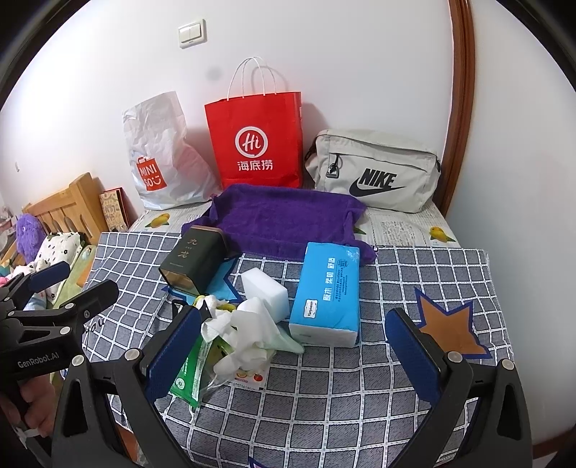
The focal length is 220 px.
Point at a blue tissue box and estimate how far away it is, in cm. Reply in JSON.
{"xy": [324, 317], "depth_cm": 26.5}
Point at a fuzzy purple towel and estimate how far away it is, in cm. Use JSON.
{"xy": [270, 221], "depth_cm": 50.6}
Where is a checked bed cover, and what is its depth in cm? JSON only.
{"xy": [328, 406], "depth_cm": 21.7}
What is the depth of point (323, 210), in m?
0.533
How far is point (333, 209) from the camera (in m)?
0.527
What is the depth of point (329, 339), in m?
0.273
